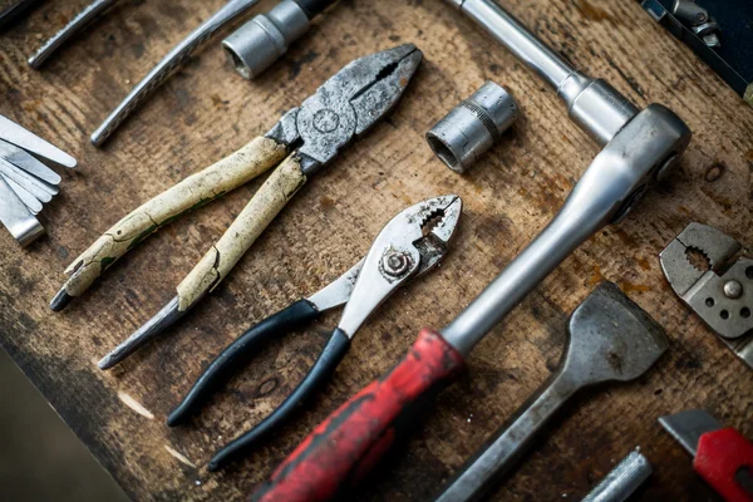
**Next, the distance between the black rubber grip handle near (240,357) and the steel tool handle near (168,212). (Unit: cm) Reply in plain English.**
It's about 7.6 centimetres.

**I'd like the distance from the camera to the lineman's pliers near (245,165). (Unit: cm) Reply in plain English.**
It's 47.3 centimetres away.

**Say the depth of the steel tool handle near (168,212). (Unit: cm) Reply in plain English.**
Estimated at 46.6 centimetres.

